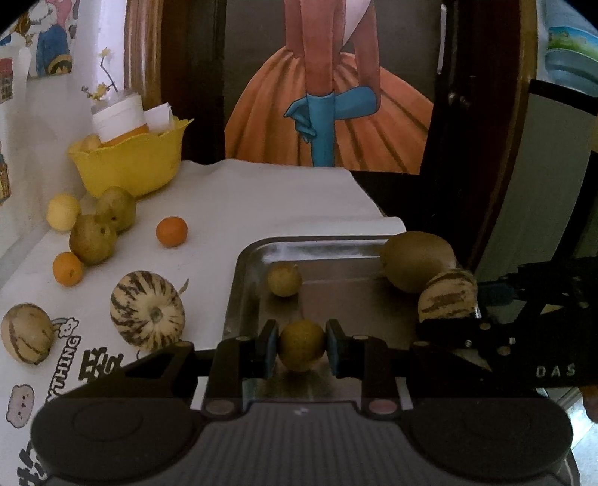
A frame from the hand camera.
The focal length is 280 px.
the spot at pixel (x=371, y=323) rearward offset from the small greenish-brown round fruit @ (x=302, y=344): 7 cm
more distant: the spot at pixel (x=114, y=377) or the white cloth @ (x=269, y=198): The white cloth @ (x=269, y=198)
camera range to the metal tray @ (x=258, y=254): 25 cm
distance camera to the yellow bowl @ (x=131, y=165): 31 cm
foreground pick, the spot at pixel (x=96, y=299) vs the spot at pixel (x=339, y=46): The spot at pixel (x=96, y=299)
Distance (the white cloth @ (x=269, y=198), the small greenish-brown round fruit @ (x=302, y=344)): 28 cm
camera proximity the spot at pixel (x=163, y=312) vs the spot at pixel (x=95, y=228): The spot at pixel (x=163, y=312)
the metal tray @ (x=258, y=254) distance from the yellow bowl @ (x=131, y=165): 23 cm
